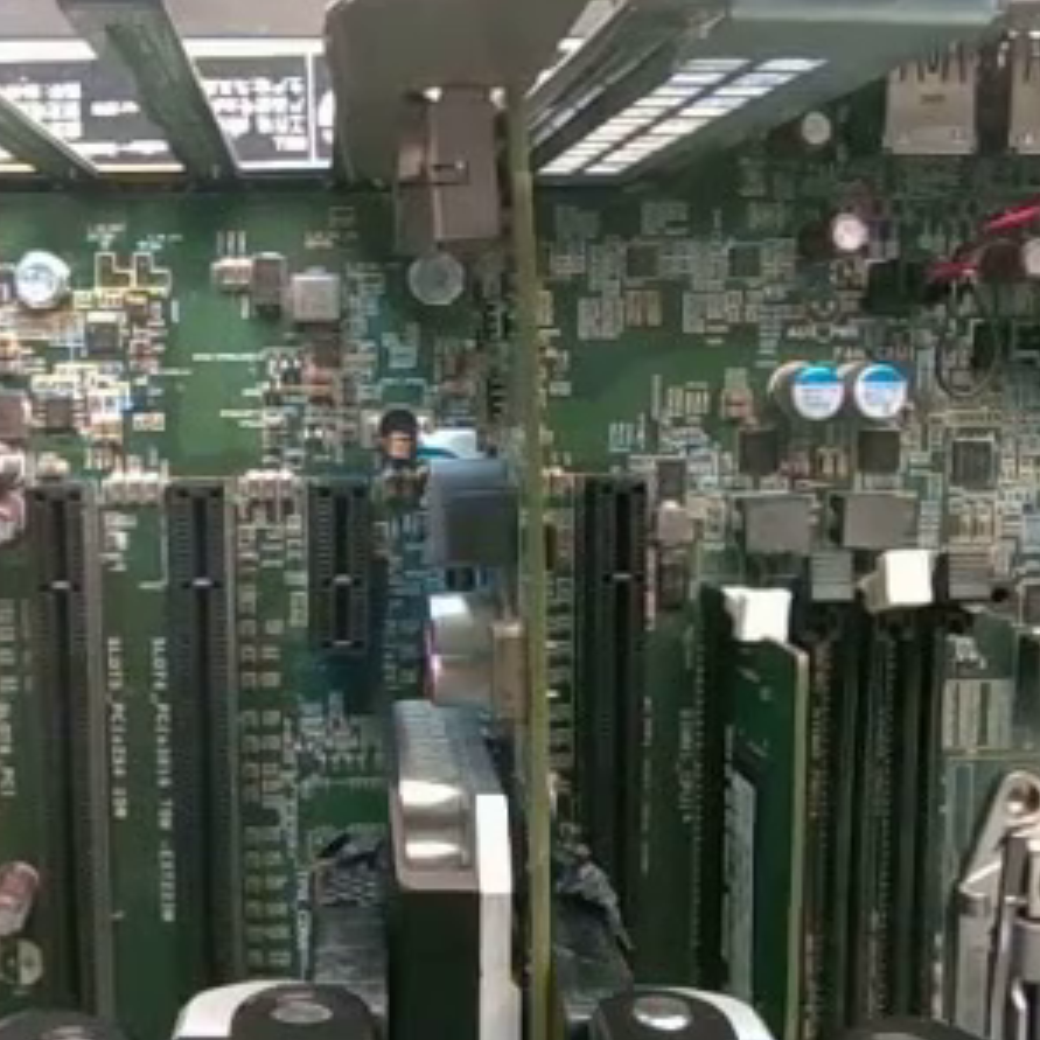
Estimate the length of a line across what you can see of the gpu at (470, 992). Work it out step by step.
Physical size ≈ 1.2 cm
Endpoints: (390, 992), (520, 992)
Size in pixels = 520 - 390 = 130 px
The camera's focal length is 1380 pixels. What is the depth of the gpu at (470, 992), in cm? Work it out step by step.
Depth = focal length · physical size / size in pixels = 1380 · 1.2 / 130 = 12.7 cm
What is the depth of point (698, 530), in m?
0.212
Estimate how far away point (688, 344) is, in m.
0.210
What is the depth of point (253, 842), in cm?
21.4
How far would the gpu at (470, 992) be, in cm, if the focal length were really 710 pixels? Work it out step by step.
Depth = focal length · physical size / size in pixels = 710 · 1.2 / 130 = 6.6 cm
